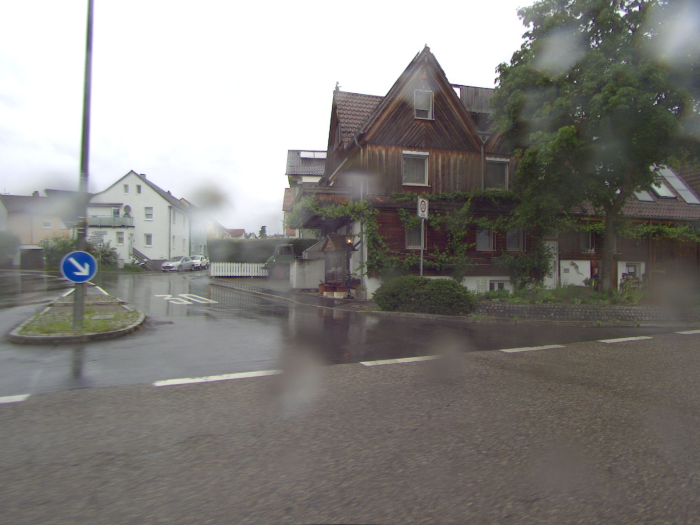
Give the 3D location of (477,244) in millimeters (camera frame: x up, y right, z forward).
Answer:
(745, 5403, 18406)

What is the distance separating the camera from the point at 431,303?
12708mm

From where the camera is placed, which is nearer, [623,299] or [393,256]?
[623,299]

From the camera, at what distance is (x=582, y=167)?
1349 centimetres

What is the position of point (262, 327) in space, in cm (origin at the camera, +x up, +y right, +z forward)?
(-411, -576, 2823)

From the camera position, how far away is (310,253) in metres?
23.7

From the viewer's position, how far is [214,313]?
27668 mm

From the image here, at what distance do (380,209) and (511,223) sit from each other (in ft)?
18.4

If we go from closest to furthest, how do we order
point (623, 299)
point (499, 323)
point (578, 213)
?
point (499, 323) < point (623, 299) < point (578, 213)

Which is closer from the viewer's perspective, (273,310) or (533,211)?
(533,211)

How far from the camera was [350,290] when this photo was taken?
17.3m

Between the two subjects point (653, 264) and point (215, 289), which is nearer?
point (653, 264)

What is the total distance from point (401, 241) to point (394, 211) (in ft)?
3.89

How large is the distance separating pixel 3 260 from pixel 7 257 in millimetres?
3512

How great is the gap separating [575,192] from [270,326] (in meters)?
19.5

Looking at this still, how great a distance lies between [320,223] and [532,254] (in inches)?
429

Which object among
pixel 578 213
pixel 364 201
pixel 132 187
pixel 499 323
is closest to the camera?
pixel 499 323

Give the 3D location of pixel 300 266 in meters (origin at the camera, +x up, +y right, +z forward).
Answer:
(-0.17, -2.20, 19.00)

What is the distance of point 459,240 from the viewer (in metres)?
17.7

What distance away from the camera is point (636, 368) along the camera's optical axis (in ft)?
21.8

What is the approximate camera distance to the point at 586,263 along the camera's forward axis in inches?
774

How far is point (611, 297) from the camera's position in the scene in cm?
1276

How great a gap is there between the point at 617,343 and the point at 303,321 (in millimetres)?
12641
